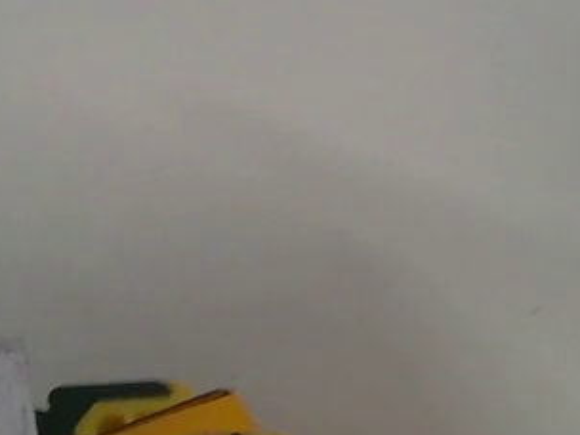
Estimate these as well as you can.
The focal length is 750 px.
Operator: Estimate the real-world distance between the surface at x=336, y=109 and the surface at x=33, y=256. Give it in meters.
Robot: Around 0.18 meters
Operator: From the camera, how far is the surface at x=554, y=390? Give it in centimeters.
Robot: Around 27 centimeters
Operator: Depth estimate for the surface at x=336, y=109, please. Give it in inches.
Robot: Around 14 inches
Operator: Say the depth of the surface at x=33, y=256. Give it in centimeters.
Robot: Around 39 centimeters
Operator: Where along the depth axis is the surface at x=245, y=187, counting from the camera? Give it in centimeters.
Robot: Around 36 centimeters
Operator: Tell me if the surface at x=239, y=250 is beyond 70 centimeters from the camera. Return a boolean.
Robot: False
